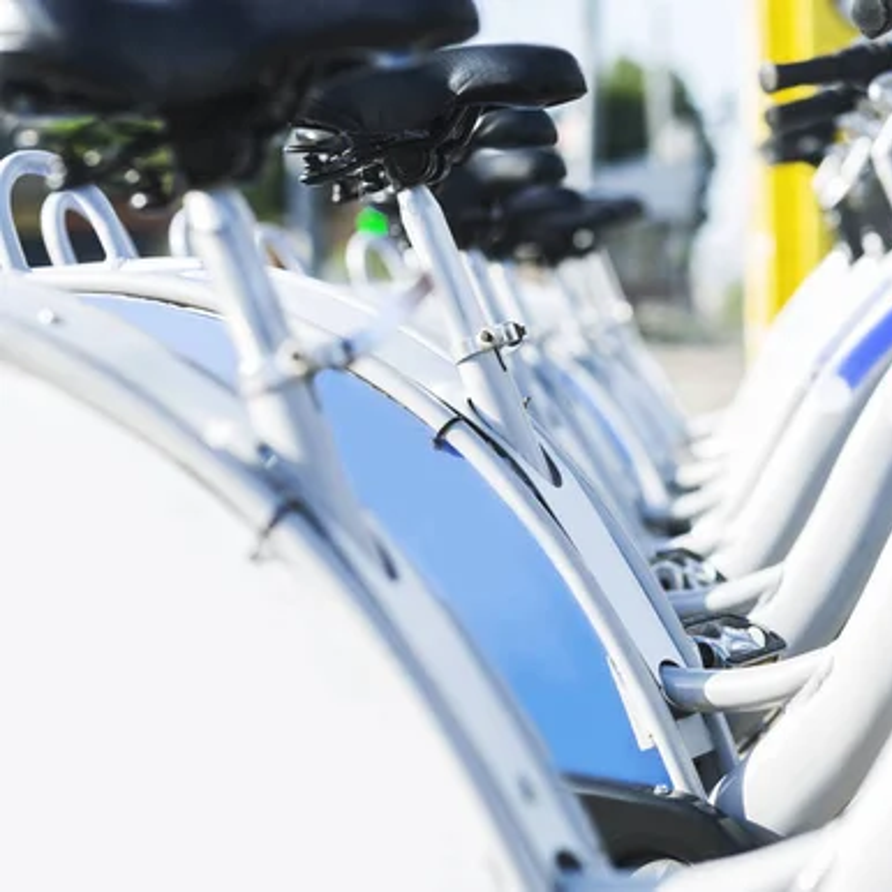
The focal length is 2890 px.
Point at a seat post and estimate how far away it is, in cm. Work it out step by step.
Pixel: (266, 350)
Edge pixels: (202, 192), (363, 544)
Apparent size = sqrt((363 - 202)^2 + (544 - 192)^2) = 387 px
Physical size: about 27.0 cm
Depth = focal length * physical size / apparent size = 2890 * 27.0 / 387 = 201.6 cm
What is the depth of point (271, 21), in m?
1.973
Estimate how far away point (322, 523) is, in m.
1.999
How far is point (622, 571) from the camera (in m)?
2.666
